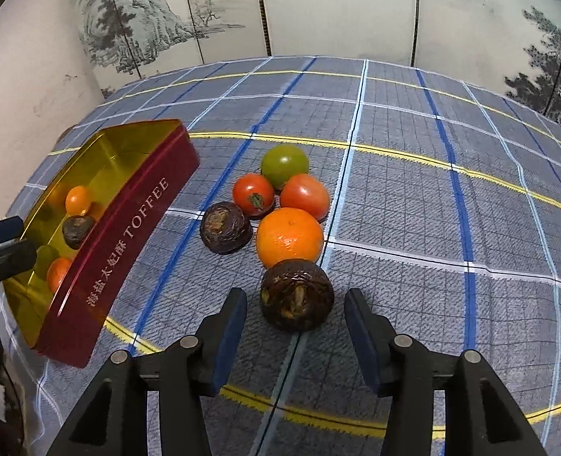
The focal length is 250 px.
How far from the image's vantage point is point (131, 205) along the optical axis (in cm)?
16.4

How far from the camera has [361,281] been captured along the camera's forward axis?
0.470ft

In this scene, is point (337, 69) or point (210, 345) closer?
point (210, 345)

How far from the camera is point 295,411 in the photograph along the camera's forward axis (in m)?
0.104

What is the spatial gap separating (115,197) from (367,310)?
0.174 metres

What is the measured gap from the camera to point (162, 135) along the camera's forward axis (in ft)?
0.760

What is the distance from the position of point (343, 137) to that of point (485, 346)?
221 mm

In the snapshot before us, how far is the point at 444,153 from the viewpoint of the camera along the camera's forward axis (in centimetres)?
20.3

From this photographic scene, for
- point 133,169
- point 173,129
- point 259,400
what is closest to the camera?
point 259,400

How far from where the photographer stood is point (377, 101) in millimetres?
277

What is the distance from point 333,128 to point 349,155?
0.051 meters

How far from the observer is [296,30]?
0.627 m

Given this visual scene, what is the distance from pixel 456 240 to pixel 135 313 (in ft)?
0.786

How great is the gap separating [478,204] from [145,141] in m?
0.352

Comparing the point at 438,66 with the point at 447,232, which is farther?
the point at 438,66

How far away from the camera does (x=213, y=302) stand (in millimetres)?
148

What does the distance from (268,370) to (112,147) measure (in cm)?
33.3

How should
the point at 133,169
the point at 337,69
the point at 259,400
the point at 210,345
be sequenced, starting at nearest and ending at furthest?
the point at 210,345 → the point at 259,400 → the point at 133,169 → the point at 337,69

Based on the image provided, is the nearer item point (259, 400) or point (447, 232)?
point (259, 400)

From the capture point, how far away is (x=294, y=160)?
0.173 metres

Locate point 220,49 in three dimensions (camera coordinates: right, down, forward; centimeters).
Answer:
(-27.5, -77.7, 85.0)

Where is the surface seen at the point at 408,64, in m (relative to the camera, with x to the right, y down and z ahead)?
(0.406, -0.537, 0.591)

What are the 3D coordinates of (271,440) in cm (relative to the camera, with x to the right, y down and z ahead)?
(-0.7, 11.3, 9.5)
